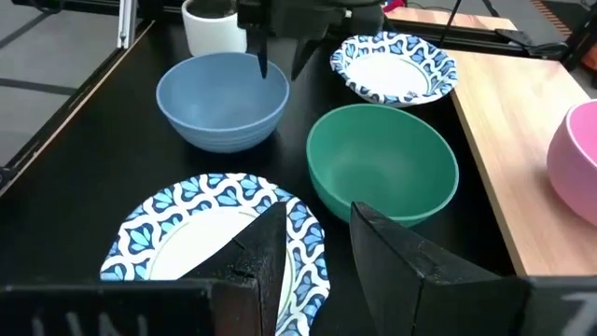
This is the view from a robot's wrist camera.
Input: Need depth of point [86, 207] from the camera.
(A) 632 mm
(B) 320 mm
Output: (B)
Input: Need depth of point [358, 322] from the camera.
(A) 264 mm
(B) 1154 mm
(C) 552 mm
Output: (A)
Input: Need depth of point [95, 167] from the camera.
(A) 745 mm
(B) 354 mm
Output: (B)
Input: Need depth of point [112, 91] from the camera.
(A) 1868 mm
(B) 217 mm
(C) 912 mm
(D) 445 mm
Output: (D)
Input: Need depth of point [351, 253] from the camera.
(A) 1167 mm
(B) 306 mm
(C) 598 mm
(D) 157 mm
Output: (B)
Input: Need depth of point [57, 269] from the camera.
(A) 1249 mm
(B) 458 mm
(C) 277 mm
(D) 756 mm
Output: (C)
